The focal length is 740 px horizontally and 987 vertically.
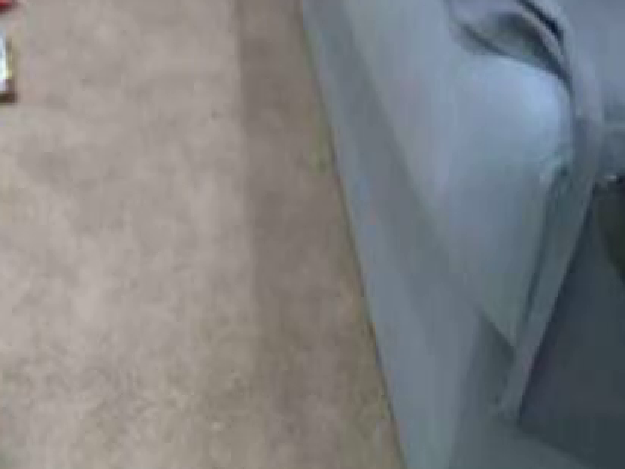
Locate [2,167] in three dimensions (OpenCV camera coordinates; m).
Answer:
(-0.386, -0.062, 0.881)

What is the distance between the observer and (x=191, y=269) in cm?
79.5

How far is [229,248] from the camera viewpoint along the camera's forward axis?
83.3 cm

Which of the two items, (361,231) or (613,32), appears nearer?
(613,32)

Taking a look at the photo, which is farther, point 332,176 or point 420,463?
point 332,176

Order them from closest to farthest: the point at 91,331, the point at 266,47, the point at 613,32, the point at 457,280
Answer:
1. the point at 613,32
2. the point at 457,280
3. the point at 91,331
4. the point at 266,47

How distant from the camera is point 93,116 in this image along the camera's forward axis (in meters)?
1.010

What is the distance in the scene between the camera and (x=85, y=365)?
2.196 ft

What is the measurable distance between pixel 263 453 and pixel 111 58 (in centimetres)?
69.7

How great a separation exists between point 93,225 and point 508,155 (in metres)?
0.548

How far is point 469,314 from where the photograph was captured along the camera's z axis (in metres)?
0.489

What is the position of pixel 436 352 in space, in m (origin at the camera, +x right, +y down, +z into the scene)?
(0.088, 0.064, 0.553)

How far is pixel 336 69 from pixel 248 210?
0.174 m

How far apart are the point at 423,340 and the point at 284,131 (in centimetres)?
52.5

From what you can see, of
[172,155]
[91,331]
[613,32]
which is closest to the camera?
[613,32]

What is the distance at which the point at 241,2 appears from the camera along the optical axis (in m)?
1.421

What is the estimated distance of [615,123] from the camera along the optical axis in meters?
0.379

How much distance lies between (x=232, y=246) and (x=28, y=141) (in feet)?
1.040

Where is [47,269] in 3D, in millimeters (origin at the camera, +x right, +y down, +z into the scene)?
(-280, 28, 757)

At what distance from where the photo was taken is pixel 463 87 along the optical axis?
455 millimetres

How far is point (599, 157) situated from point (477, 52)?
99 mm

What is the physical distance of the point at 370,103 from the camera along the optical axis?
72.0 centimetres

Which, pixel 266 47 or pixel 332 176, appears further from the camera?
pixel 266 47
